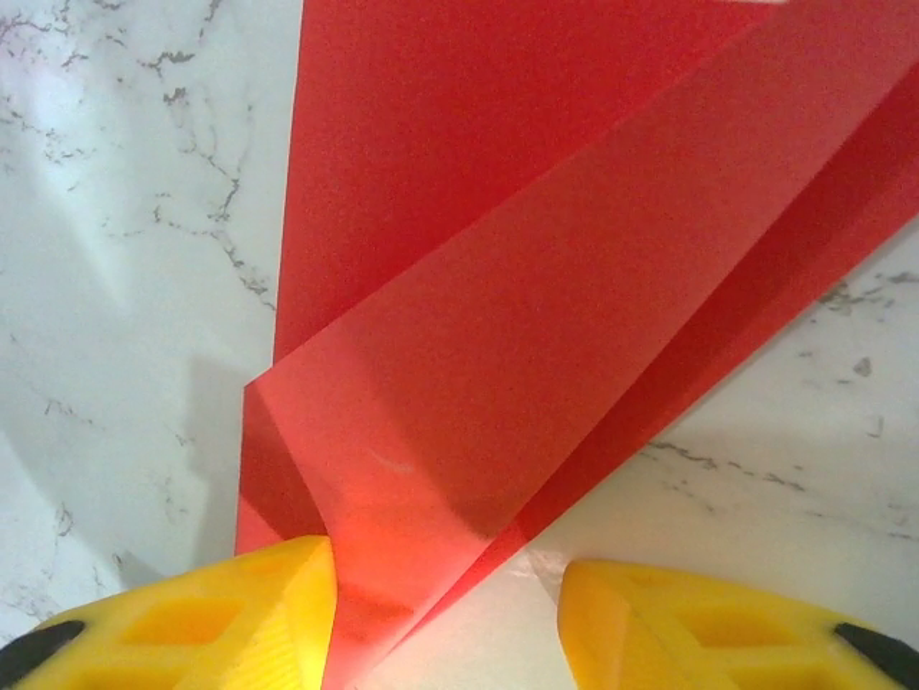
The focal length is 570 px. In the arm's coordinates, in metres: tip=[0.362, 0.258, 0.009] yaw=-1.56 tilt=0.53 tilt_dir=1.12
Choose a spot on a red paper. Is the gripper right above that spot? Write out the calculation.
Red paper: pixel (575, 288)
Where the gripper would land: (462, 568)
Offset right in the image ≈ 0.019 m
Offset up in the image ≈ 0.047 m
Image right, in the arm's axes = (cos(yaw), sin(yaw)) = (cos(-1.56), sin(-1.56)) = (0.011, -1.000)
Image up, in the arm's axes = (-sin(yaw), cos(yaw)) = (1.000, 0.011)
Move = offset right · image right + offset up · image up = 0.019 · (0.011, -1.000) + 0.047 · (1.000, 0.011) = (0.047, -0.018) m
New position = tip + move = (0.362, 0.258) + (0.047, -0.018) = (0.409, 0.240) m
Length of the move = √(0.047² + (-0.018)²) = 0.050 m
Lined up (within 0.02 m)? 0.050 ≥ 0.02, so no
